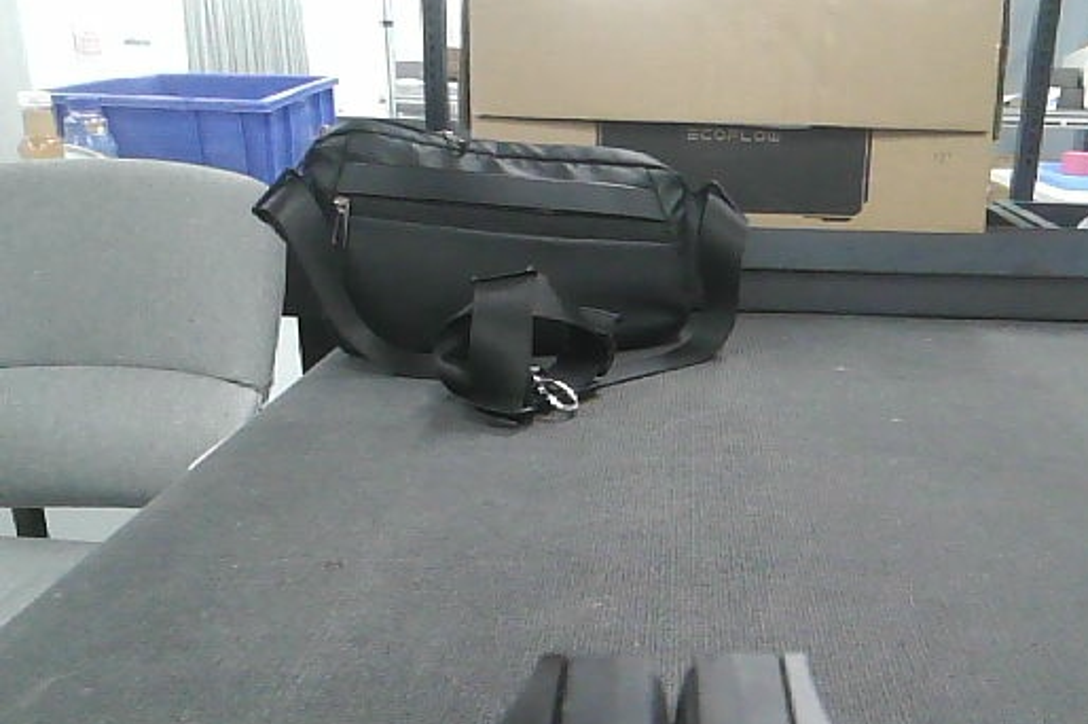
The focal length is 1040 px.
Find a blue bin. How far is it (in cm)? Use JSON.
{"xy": [195, 117], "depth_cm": 137.0}
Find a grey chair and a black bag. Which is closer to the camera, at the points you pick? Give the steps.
Grey chair: at (117, 324), depth ≈ 114.8 cm
Black bag: at (509, 240), depth ≈ 76.0 cm
Depths: 76.0 < 114.8
Answer: black bag
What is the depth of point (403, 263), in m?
0.752
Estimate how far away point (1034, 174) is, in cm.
177.8
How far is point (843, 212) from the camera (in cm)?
90.7
